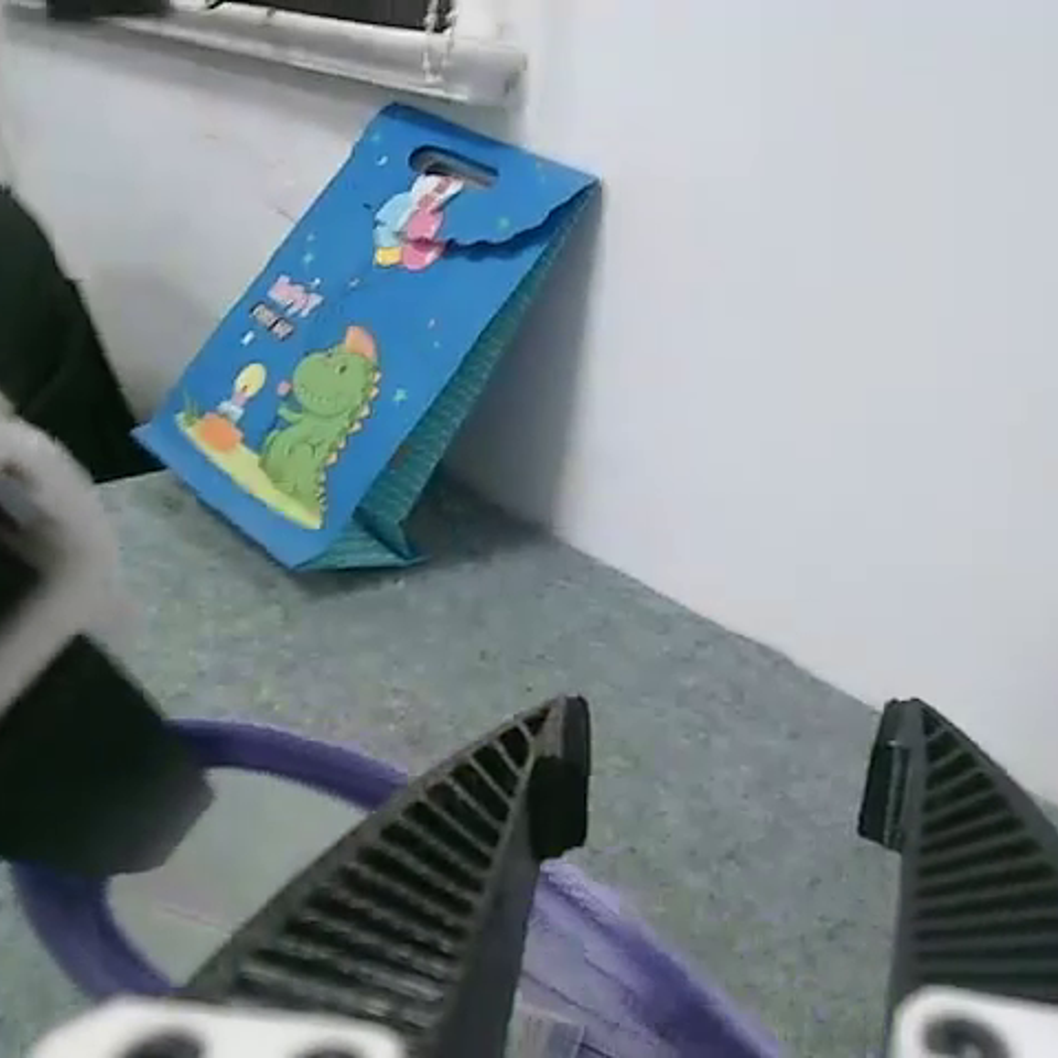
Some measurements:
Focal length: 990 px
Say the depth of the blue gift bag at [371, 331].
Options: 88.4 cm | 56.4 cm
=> 56.4 cm
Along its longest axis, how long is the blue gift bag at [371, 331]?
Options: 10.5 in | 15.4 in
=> 10.5 in
